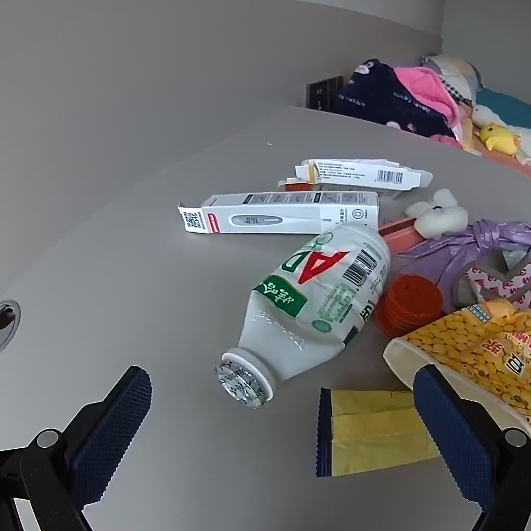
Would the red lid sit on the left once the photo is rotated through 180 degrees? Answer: Yes
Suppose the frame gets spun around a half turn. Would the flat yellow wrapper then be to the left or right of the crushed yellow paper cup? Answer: Right
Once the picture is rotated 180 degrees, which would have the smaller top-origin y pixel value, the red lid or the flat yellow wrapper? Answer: The flat yellow wrapper
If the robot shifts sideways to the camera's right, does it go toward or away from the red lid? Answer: Toward
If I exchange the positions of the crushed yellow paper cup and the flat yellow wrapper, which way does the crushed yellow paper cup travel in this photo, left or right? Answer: Left
